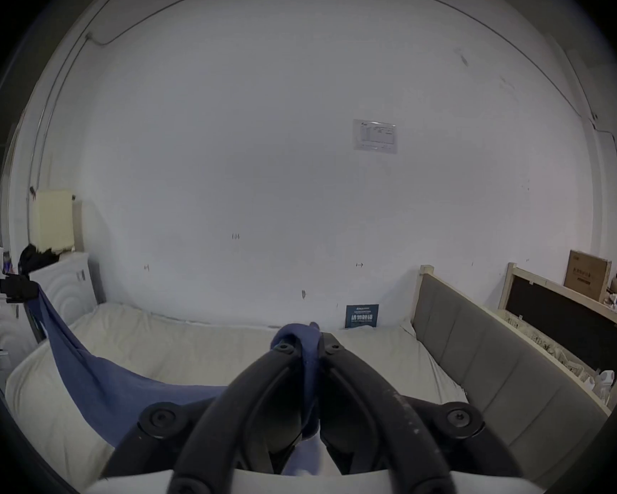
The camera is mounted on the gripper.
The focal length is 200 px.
> Please report the distance between the lens and pixel (x=210, y=154).
About 896 mm
> In this image, is pixel (x=249, y=159) over 400 mm away from the camera? Return a boolean.
True
> Can you tell how far pixel (x=358, y=95) is from the camera?
About 831 mm
> Distance of pixel (x=448, y=121) relative to pixel (x=273, y=236)?
About 1193 mm
> What distance separates pixel (x=210, y=154) from pixel (x=186, y=264)?
About 602 mm
> Less than 410 mm between the lens and pixel (x=186, y=264)? Return a boolean.
False
> How much distance separates the camera from pixel (x=273, y=236)?
About 967 mm
> What depth would a depth sensor at the camera report for pixel (x=457, y=221)?
About 938 mm
